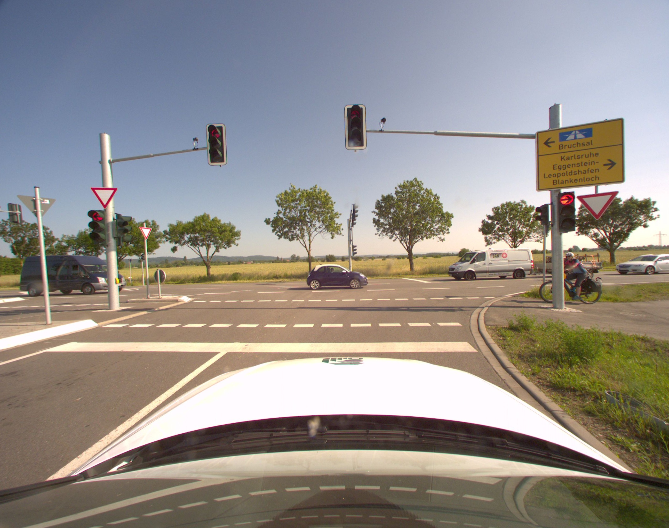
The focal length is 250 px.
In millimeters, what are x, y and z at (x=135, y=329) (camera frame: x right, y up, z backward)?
(-4856, -1586, -5972)

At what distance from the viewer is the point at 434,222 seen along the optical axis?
120ft

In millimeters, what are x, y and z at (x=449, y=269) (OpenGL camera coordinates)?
(8731, -566, -19832)

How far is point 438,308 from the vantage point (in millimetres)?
7735

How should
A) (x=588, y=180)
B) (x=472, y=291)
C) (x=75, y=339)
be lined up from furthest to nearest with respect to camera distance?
1. (x=472, y=291)
2. (x=588, y=180)
3. (x=75, y=339)

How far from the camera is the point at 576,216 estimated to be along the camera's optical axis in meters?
35.8

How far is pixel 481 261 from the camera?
18.4 meters

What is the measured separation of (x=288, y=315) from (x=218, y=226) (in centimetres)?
3266

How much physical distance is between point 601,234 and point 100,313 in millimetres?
54992

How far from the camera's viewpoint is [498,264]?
1840 cm

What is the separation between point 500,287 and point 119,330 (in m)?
15.4

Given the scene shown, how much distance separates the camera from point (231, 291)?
14.9 metres

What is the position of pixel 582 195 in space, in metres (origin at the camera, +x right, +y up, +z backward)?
(7.06, 1.93, -7.27)

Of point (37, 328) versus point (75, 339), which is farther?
point (37, 328)

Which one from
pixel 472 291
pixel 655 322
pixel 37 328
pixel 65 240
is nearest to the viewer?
pixel 37 328

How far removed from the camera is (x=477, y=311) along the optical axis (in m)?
7.34

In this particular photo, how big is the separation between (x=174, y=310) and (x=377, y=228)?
30759 mm

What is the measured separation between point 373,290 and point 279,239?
999 inches

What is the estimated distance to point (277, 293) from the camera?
42.5 ft

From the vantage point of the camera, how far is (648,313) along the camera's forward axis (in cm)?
694

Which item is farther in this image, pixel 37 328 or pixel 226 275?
pixel 226 275

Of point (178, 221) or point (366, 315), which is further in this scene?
point (178, 221)

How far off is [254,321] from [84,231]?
45.5 m
